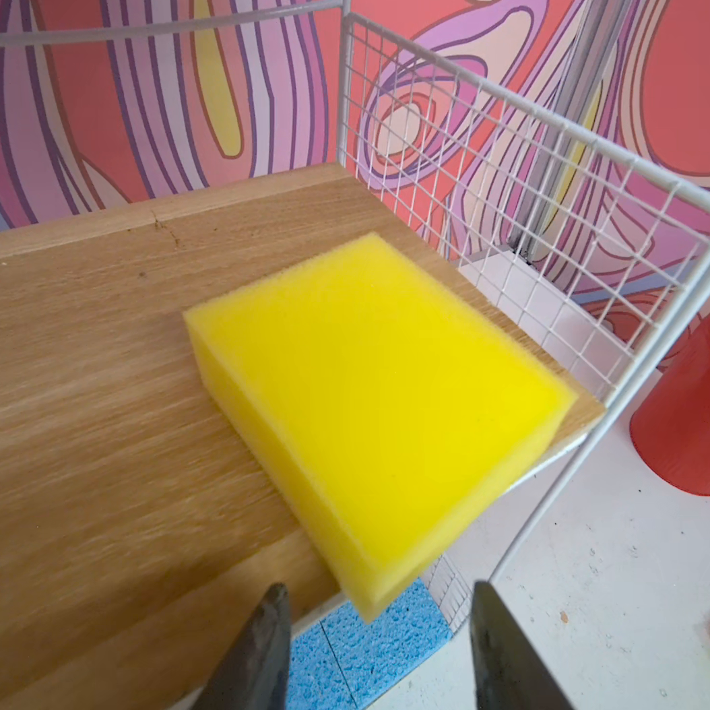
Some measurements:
Prompt: Forward gap along the approach axis between gripper tips and the yellow sponge @ [379, 412]?
A: 0.031m
B: 0.017m
C: 0.009m
Response: A

Prompt: what's the in-plane offset to the yellow sponge @ [379, 412] from the tool tip's line
A: right by 0.001m, then up by 0.026m
B: right by 0.001m, then down by 0.026m
Response: A

